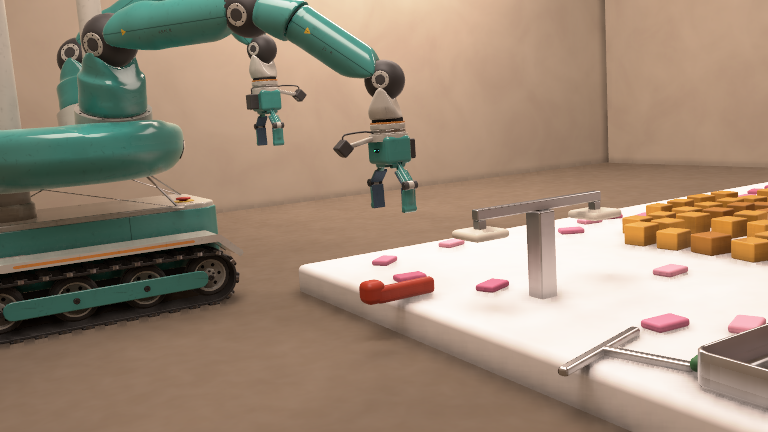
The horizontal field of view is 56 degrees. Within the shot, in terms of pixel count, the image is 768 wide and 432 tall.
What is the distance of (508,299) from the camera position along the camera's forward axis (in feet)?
4.073

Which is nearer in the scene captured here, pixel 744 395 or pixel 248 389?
pixel 744 395

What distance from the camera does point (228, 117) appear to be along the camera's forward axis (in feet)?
10.567

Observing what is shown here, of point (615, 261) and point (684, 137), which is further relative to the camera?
point (684, 137)

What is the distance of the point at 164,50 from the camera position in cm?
305.4

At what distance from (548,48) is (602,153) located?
0.763 m

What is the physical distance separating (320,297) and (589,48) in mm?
3284

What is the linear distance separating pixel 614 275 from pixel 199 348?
2.542 feet

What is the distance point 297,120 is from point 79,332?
81.83 inches

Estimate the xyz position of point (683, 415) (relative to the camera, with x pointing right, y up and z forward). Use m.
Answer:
(0.325, -0.217, 0.785)

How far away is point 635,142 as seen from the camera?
4.245 meters

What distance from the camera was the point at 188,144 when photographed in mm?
3140

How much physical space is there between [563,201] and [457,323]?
0.963ft

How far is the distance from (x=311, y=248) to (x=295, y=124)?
131.9 centimetres

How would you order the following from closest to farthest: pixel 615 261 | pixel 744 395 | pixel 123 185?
1. pixel 744 395
2. pixel 615 261
3. pixel 123 185

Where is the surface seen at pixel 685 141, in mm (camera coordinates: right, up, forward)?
(1651, 408, 3955)

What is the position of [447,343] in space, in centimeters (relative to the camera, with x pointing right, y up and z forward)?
(10.2, -20.5, 116.4)

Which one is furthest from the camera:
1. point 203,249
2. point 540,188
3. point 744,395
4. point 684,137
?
point 684,137

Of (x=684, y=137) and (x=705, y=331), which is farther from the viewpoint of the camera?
(x=684, y=137)

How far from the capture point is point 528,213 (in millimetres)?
1228

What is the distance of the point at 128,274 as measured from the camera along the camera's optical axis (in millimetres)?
1504

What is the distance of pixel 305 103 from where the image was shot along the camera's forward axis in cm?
340.5

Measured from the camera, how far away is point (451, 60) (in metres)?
3.811
